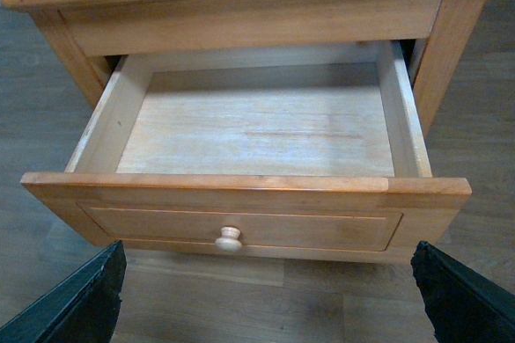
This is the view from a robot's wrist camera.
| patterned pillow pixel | no patterned pillow in this image |
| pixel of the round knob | (229, 237) |
